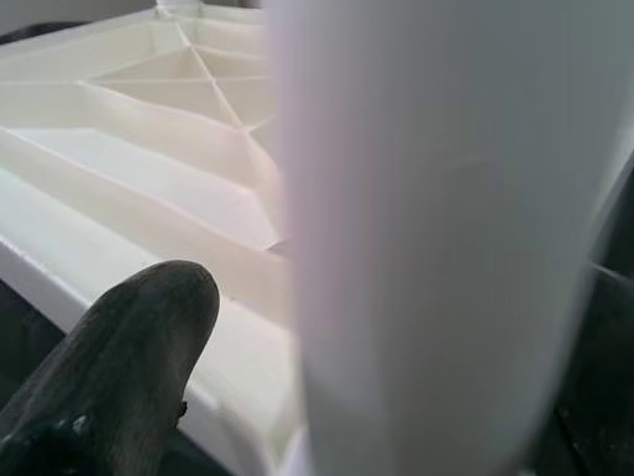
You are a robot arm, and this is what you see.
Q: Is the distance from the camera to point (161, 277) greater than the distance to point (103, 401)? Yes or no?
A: Yes
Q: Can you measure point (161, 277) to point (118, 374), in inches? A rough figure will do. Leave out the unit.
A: 1
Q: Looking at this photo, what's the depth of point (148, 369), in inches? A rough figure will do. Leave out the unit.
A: 3
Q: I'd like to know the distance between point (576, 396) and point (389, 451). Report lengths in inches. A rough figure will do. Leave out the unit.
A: 1
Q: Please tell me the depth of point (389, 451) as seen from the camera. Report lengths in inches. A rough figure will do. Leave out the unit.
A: 3
